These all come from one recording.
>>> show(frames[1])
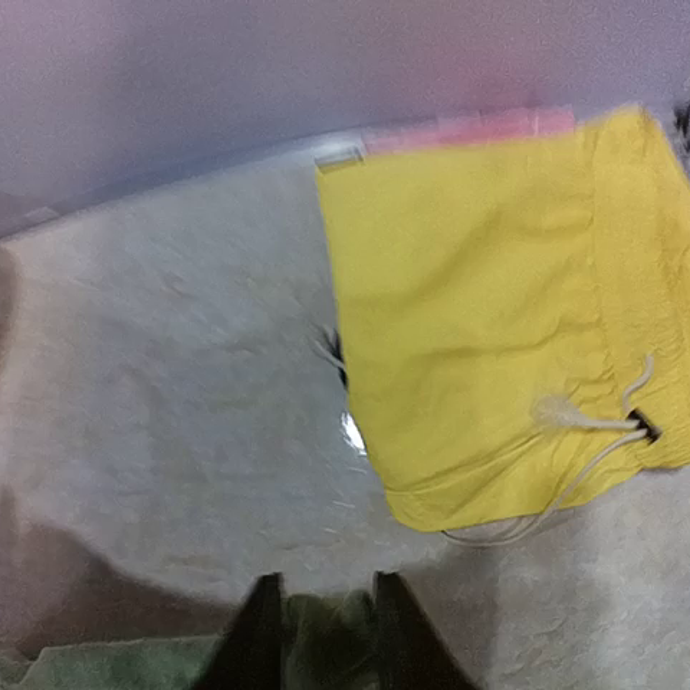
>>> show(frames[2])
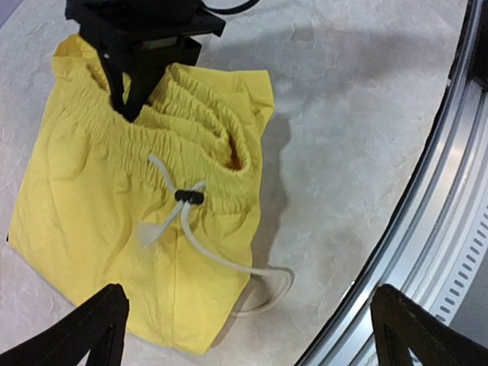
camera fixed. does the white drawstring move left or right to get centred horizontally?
right
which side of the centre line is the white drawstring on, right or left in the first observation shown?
right
